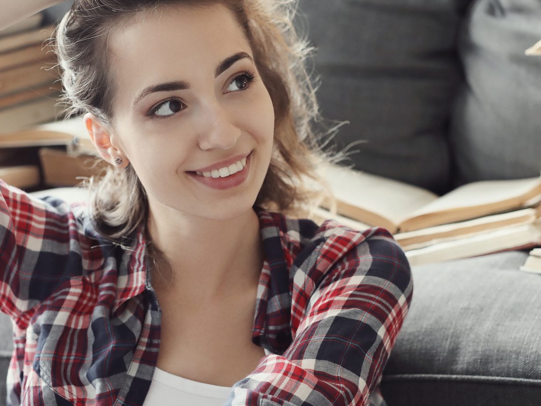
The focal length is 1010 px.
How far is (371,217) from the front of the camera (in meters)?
1.48

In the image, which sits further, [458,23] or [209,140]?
[458,23]

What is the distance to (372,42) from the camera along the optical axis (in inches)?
63.3

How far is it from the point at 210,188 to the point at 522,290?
18.5 inches

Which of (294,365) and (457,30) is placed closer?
(294,365)

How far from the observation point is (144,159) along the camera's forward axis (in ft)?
3.26

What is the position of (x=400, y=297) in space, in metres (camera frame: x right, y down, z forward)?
(0.13, 0.09, 1.03)

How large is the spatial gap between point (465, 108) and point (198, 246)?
0.67 meters

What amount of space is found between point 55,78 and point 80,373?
2.77ft

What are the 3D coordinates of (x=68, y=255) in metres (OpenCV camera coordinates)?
(-0.22, 0.06, 1.12)

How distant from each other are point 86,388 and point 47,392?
0.04m

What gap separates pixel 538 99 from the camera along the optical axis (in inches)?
58.3

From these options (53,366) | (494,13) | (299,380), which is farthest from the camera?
(494,13)

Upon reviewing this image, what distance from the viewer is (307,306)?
1.05 m

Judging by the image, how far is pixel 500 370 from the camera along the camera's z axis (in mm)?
1135

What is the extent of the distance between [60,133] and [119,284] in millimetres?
572

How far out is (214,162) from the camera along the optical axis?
38.6 inches

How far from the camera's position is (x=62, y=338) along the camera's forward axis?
42.6 inches

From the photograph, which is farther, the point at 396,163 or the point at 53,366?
the point at 396,163

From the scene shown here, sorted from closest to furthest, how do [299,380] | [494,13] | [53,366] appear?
[299,380] < [53,366] < [494,13]

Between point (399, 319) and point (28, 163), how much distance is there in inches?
35.1

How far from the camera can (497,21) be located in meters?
1.54

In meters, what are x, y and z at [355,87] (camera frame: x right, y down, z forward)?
(0.14, -0.19, 1.63)
